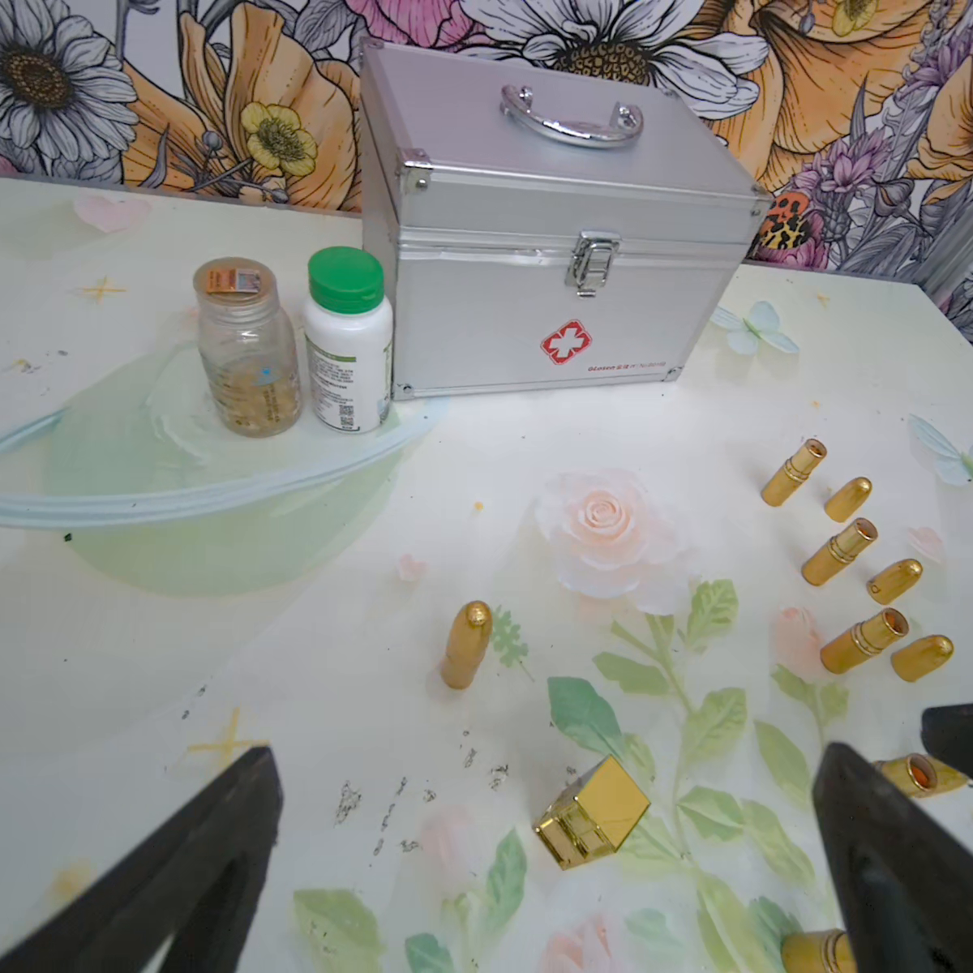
How far away is the gold cap at [930, 650] from the hand's fingertips?
0.362 meters

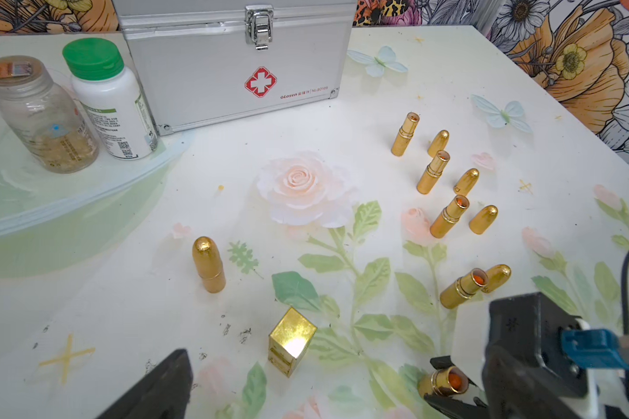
How far away is the shiny gold cylindrical lipstick tube at [472, 281] from the hand's fingertips?
0.206 meters

